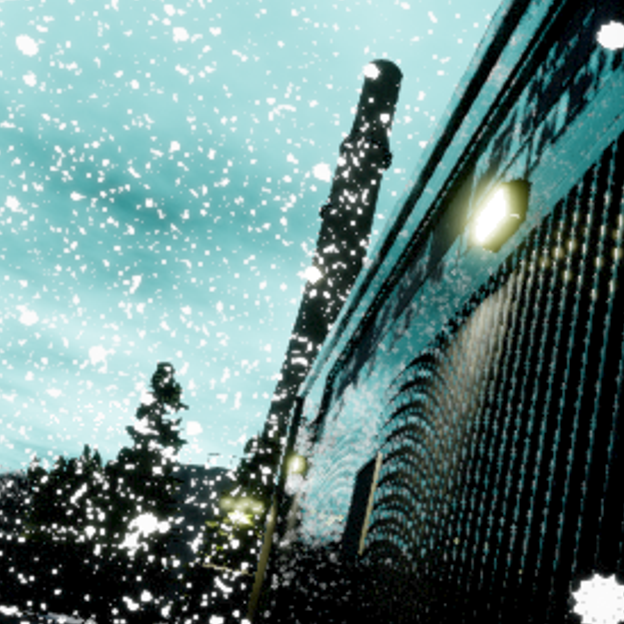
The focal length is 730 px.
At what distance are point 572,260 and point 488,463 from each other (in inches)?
46.7

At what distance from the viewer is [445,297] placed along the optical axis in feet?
20.4

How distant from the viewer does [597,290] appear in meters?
3.25

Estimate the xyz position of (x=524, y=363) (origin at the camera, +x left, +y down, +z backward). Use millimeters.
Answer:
(-1168, 264, -3878)

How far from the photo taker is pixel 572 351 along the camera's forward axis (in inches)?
130

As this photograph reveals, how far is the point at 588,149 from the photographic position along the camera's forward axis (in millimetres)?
3934

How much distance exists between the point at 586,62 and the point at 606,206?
1.81 metres

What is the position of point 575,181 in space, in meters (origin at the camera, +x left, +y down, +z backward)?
(-1.44, -0.70, -3.99)

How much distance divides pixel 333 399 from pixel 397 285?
400 cm

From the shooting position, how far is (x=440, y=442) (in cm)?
504

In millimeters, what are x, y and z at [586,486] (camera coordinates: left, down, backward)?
(-1111, 683, -2747)

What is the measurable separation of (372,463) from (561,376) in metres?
3.99

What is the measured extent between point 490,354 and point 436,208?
12.5 ft

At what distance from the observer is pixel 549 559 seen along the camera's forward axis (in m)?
2.85

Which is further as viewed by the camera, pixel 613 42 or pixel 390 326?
pixel 390 326

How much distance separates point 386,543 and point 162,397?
53.6 metres

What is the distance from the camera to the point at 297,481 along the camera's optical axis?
14140 millimetres

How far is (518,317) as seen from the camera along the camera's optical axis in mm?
4221

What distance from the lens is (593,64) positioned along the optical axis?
4731 mm
